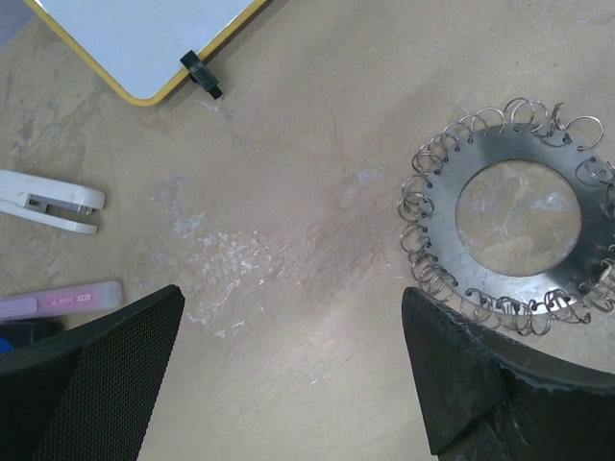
In normalised coordinates running from -1 at the left edge to +1 at the right edge, is the stapler's horizontal coordinate negative or positive?
A. negative
B. positive
A. negative
Is a small rightward camera yaw a good way to centre the whiteboard located at (137,38)?
A. no
B. yes
A. no
Trimming one side off the image so that the stapler is cut out, which side goes, the right or left?
A. left
B. right
A. left
